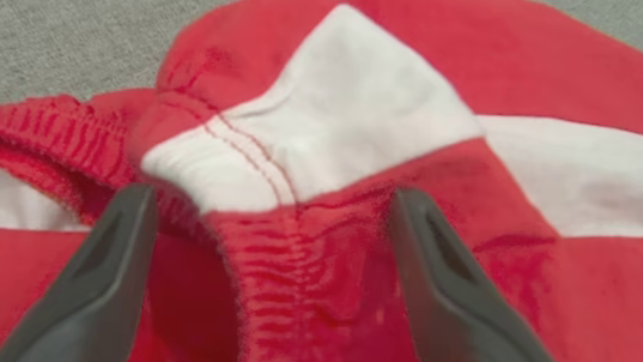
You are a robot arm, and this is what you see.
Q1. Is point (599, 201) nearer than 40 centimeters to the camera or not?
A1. Yes.

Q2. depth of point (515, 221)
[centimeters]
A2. 11.4

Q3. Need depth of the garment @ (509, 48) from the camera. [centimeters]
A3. 16.8

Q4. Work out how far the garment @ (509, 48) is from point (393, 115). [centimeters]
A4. 7.4

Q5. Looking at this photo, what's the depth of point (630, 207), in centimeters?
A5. 16.5

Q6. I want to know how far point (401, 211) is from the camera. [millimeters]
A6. 99

